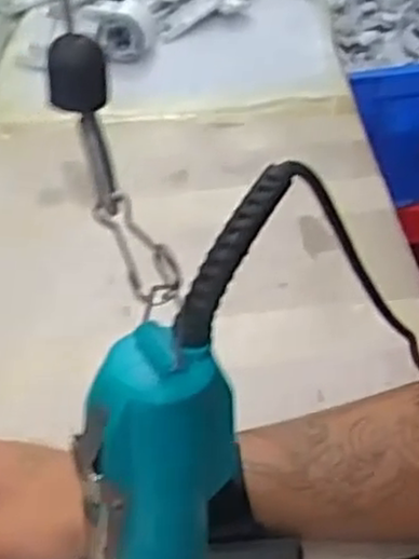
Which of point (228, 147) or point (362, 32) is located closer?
point (228, 147)

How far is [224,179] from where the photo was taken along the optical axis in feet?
2.446

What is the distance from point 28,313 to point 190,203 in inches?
6.39

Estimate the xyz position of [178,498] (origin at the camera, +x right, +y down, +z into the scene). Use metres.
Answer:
(-0.010, 0.072, 0.275)

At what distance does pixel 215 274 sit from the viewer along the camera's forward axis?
9.40 inches

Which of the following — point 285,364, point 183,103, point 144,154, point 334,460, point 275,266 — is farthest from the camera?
point 183,103

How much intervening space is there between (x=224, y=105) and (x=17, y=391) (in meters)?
0.399

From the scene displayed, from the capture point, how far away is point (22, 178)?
0.776 m

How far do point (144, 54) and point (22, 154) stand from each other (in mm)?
207

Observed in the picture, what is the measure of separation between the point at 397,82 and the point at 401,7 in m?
0.340

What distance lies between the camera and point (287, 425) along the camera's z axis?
0.473 m

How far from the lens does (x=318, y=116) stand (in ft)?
2.745

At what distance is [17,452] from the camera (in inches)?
17.93

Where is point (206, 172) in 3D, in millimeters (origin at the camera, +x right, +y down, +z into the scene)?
(-2, -100, 762)

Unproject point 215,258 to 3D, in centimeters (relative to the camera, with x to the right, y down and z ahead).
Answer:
(0.2, -0.6, 23.8)

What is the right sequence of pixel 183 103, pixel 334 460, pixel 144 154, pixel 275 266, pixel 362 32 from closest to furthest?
pixel 334 460 → pixel 275 266 → pixel 144 154 → pixel 183 103 → pixel 362 32

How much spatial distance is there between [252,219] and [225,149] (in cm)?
56.4

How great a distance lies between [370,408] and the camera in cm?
46.3

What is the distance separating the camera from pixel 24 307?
26.31 inches

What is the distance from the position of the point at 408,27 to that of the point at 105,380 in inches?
46.13

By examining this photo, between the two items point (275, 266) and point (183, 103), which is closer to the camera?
point (275, 266)

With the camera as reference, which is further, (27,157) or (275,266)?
(27,157)

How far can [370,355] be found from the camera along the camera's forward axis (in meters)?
0.598
